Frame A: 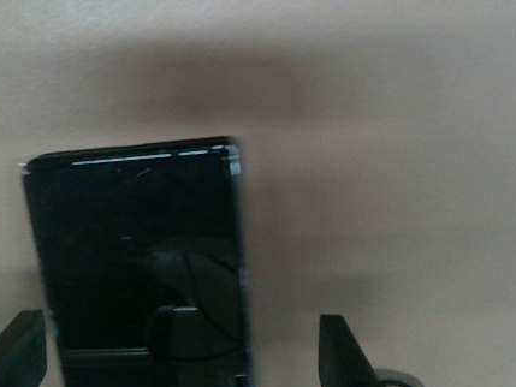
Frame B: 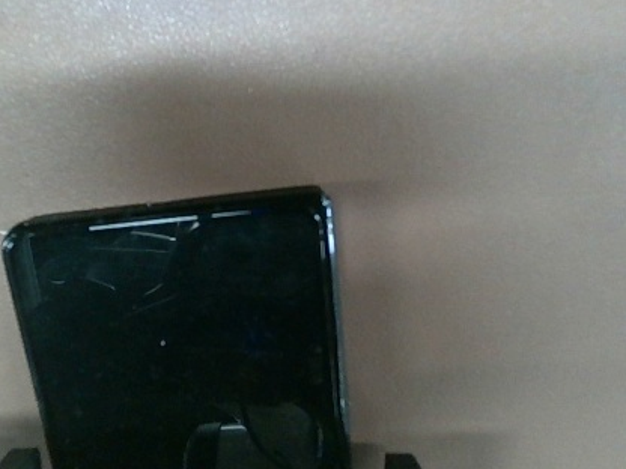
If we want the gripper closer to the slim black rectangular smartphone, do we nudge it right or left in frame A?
left
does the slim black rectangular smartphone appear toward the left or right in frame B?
left
